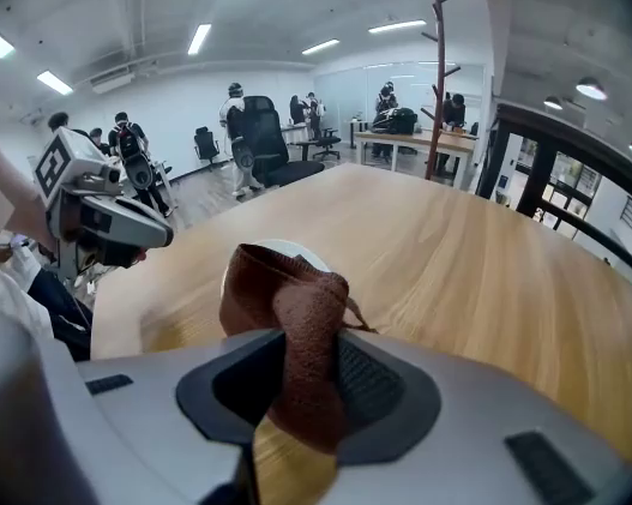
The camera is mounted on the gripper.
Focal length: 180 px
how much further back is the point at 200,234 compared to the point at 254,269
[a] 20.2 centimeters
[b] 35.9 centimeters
a
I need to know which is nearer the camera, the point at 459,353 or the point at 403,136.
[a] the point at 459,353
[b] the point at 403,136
a
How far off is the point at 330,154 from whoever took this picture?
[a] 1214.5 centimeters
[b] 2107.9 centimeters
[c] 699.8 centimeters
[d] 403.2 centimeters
d
